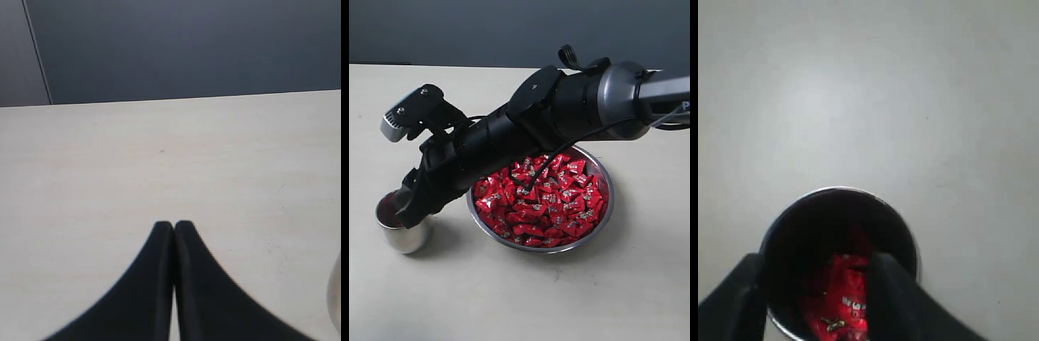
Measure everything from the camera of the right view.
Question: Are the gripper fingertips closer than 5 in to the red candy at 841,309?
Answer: yep

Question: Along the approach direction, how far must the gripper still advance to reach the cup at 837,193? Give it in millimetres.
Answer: 61

